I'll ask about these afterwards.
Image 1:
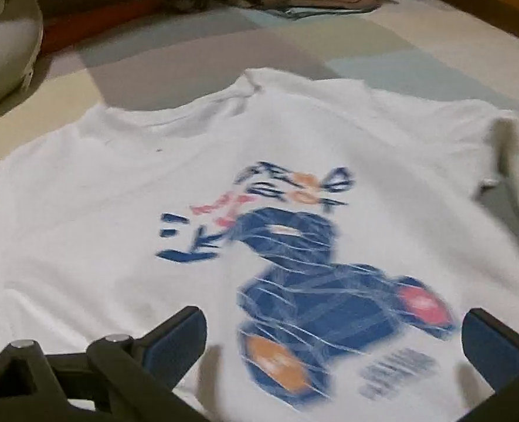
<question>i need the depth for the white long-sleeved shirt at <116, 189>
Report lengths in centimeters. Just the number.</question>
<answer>29.5</answer>
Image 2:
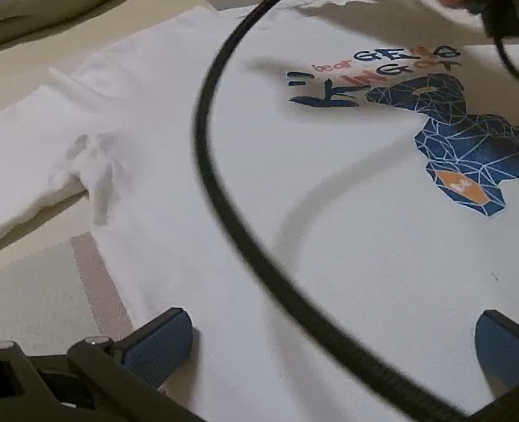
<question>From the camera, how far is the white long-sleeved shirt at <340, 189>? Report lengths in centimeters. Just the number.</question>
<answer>19.9</answer>
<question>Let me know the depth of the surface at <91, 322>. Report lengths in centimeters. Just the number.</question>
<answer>16.2</answer>
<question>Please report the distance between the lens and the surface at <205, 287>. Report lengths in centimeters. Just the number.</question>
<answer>16.6</answer>
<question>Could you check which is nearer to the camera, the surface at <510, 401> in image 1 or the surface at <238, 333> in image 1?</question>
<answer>surface at <510, 401> in image 1</answer>
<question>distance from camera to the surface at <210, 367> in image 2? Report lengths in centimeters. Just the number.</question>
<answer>14.2</answer>
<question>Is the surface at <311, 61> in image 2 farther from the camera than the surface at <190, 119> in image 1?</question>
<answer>No</answer>
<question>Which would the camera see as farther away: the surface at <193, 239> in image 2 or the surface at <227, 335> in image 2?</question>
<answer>surface at <193, 239> in image 2</answer>
